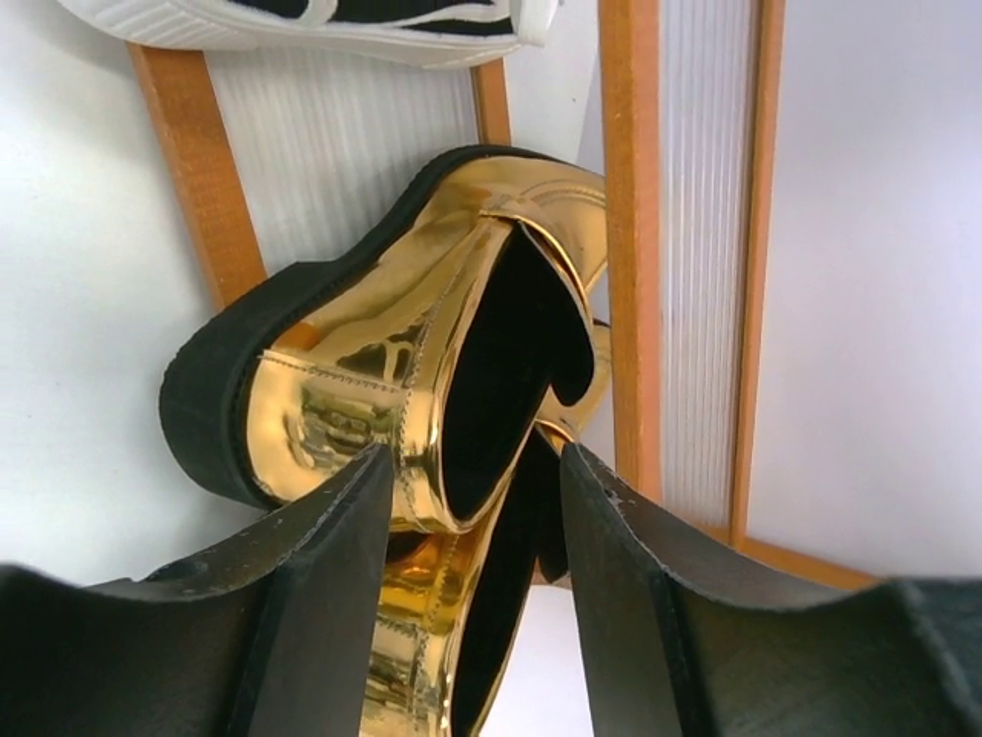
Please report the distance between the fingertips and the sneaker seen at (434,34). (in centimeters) Close to 15.6 cm.
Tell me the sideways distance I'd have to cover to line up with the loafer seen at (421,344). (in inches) Best guess: 0.6 in left.
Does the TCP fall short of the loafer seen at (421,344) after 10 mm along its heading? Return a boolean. True
